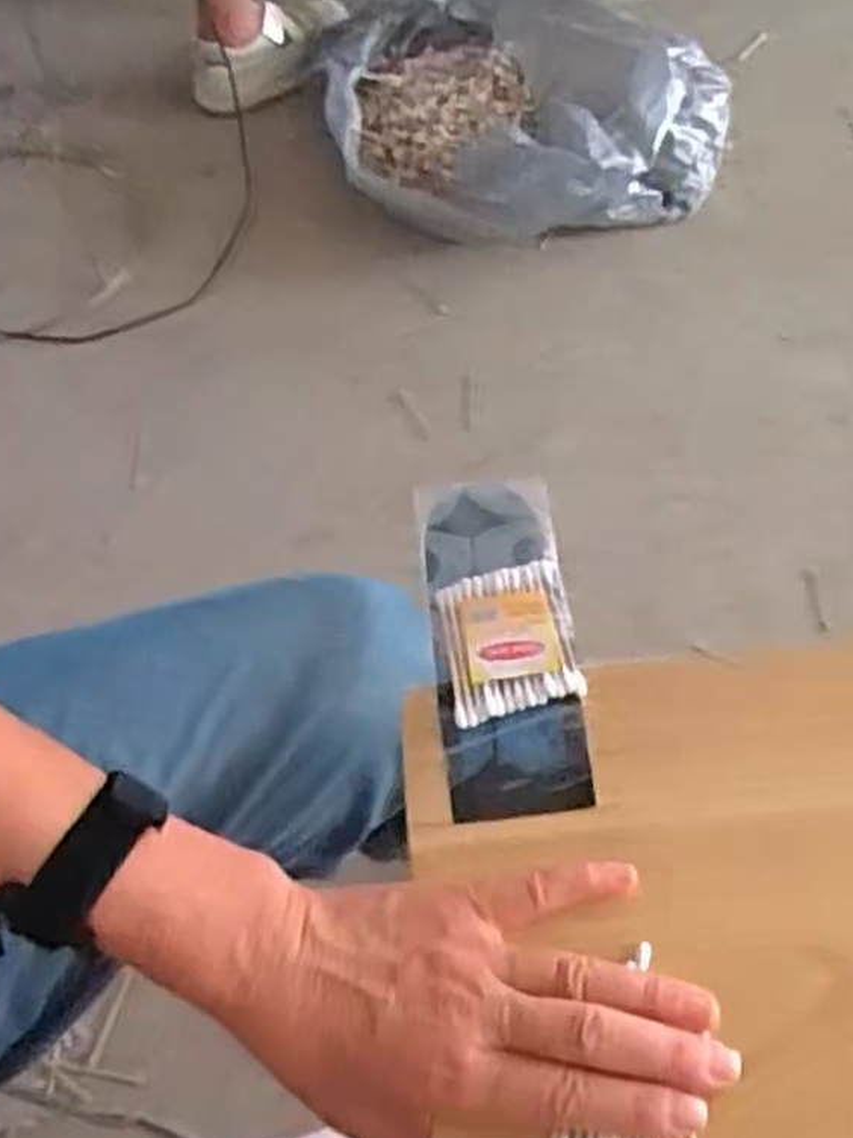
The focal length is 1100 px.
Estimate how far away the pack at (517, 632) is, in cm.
49.9
